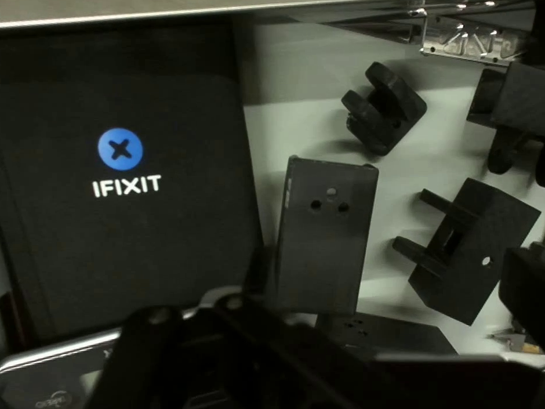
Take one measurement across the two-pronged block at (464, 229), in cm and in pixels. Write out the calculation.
Actual size ~ 7.7 cm
Opposite edges: (422, 301), (491, 186)
Apparent size = sqrt((491 - 422)**2 + (301 - 186)**2) = 134 px
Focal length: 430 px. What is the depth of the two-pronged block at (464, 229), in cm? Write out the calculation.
Depth = focal length * actual size / apparent size = 430 * 7.7 / 134 = 24.7 cm
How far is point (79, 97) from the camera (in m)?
0.205
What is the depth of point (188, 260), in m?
0.238
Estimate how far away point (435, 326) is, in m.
0.281
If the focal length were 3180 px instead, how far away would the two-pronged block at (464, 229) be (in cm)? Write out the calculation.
Depth = focal length * actual size / apparent size = 3180 * 7.7 / 134 = 182.7 cm
